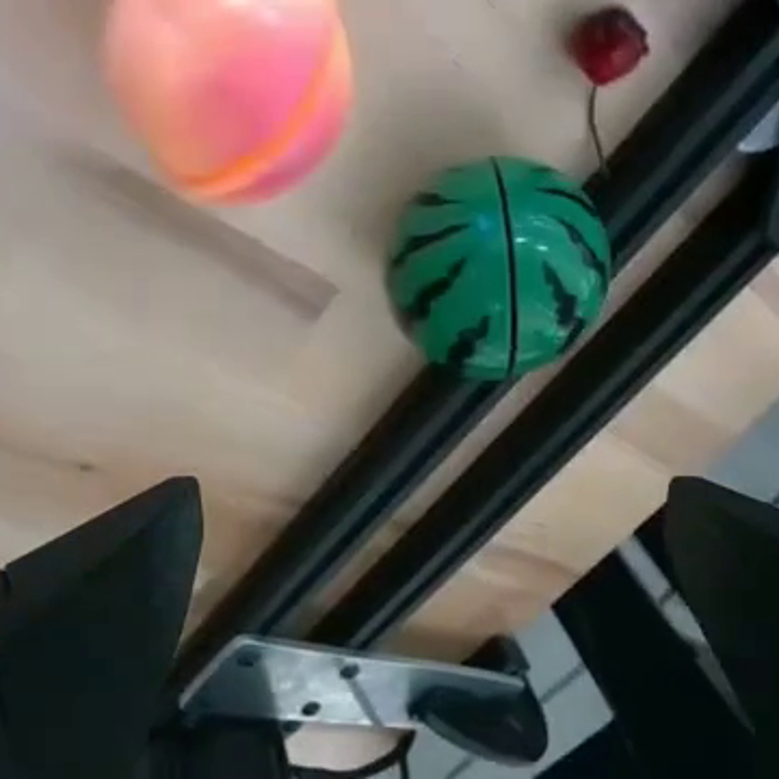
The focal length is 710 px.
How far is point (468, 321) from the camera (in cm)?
17.7
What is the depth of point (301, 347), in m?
0.234
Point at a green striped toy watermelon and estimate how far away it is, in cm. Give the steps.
Location: (500, 271)
Opposite edges: (399, 315), (597, 216)
Span in pixels = √((597 - 399)² + (315 - 216)²) = 221 px
Real span ≈ 5.7 cm
Distance = focal length × real span / span in pixels = 710 × 5.7 / 221 = 18.3 cm
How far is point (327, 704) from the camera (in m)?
0.333
